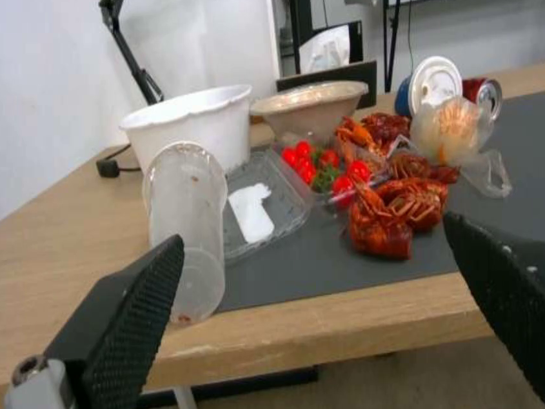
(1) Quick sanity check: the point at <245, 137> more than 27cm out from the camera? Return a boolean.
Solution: True
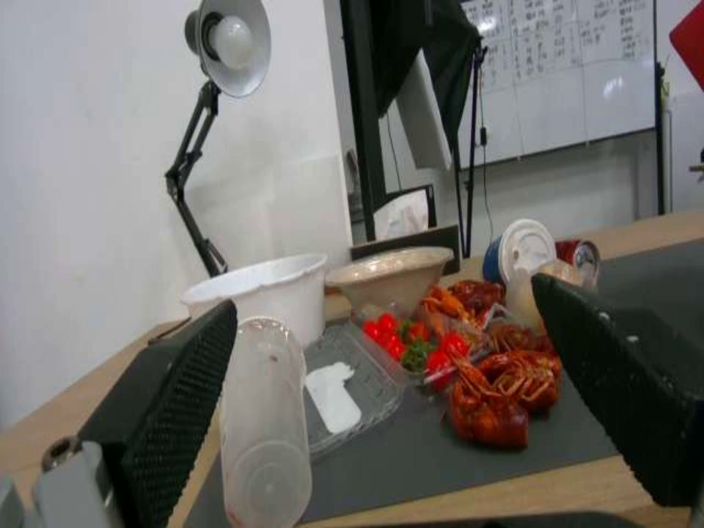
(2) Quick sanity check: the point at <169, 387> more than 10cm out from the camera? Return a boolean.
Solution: False
